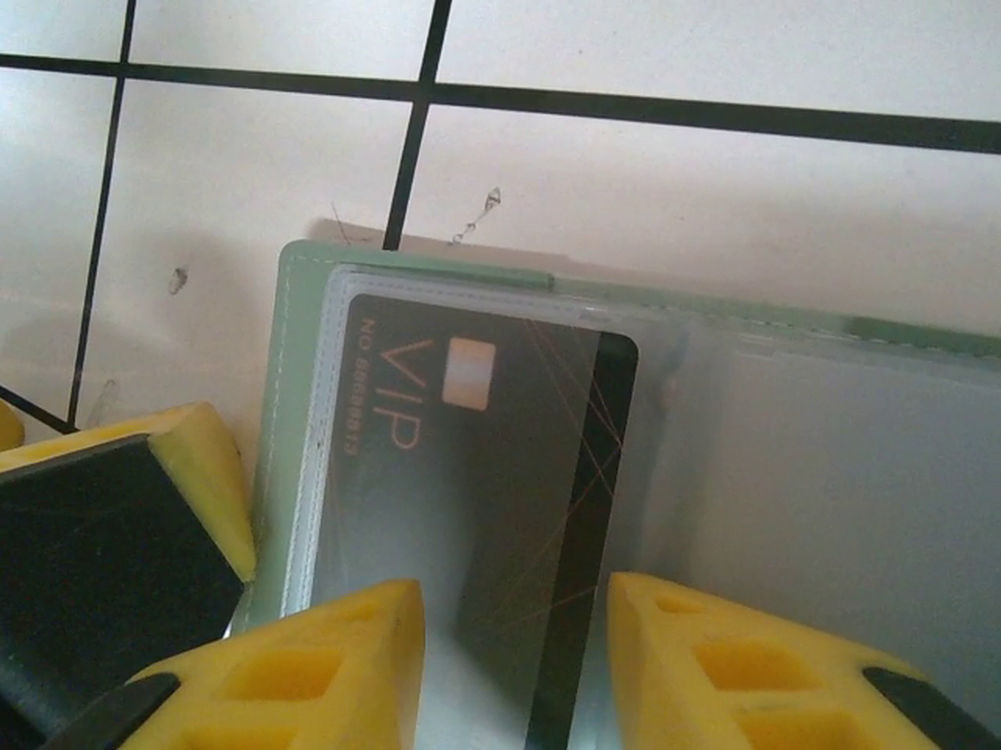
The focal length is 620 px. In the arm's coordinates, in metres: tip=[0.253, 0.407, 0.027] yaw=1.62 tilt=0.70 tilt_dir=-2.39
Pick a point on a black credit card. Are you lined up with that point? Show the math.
Black credit card: pixel (470, 469)
Going straight down, the gripper lands at: (533, 597)
Error right in the picture ≈ -0.011 m
Error up in the picture ≈ 0.021 m
Picture right, in the arm's axes = (cos(yaw), sin(yaw)) = (cos(1.62), sin(1.62)) = (-0.049, 0.999)
Picture up, in the arm's axes = (-sin(yaw), cos(yaw)) = (-0.999, -0.049)
Move = error right * picture right + error up * picture up = -0.011 * (-0.049, 0.999) + 0.021 * (-0.999, -0.049) = (-0.020, -0.012) m
New position = tip + move = (0.253, 0.407) + (-0.020, -0.012) = (0.233, 0.395) m
Length of the move = sqrt((-0.020)^2 + (-0.012)^2) = 0.023 m
Lined up (within 0.02 m)? 0.023 >= 0.02, so no
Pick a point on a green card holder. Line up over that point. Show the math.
Green card holder: pixel (294, 389)
Going straight down, the gripper lands at: (533, 597)
Error right in the picture ≈ -0.052 m
Error up in the picture ≈ 0.036 m
Picture right, in the arm's axes = (cos(yaw), sin(yaw)) = (cos(1.62), sin(1.62)) = (-0.049, 0.999)
Picture up, in the arm's axes = (-sin(yaw), cos(yaw)) = (-0.999, -0.049)
Move = error right * picture right + error up * picture up = -0.052 * (-0.049, 0.999) + 0.036 * (-0.999, -0.049) = (-0.033, -0.054) m
New position = tip + move = (0.253, 0.407) + (-0.033, -0.054) = (0.220, 0.353) m
Length of the move = sqrt((-0.033)^2 + (-0.054)^2) = 0.063 m
Lined up already (within 0.02 m)? 0.063 >= 0.02, so no
